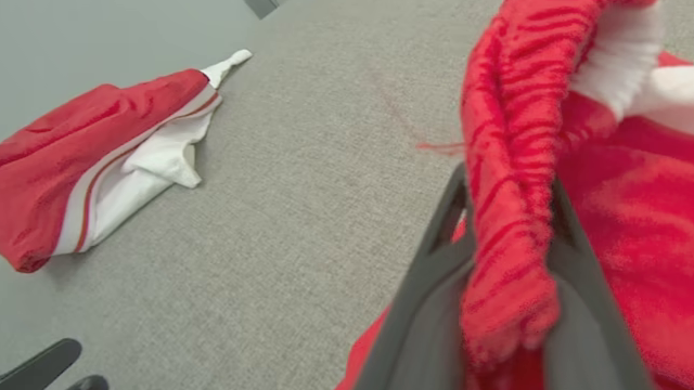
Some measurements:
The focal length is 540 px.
What's nearer the camera in this picture, the surface at (362, 8) or the surface at (378, 157)?
The surface at (378, 157).

What's nearer the camera in this picture, the surface at (89, 26) or the surface at (143, 257)?
The surface at (143, 257).

Checking: how far is the surface at (190, 184) from my camera right now? (Unit: centimeters)
37.2 centimeters.

what depth is the surface at (87, 268) at
(Unit: centimeters)
38.9 centimeters.

Please give distance of the surface at (264, 113) from the surface at (143, 257). (Unit: centimeters)
11.7 centimeters.

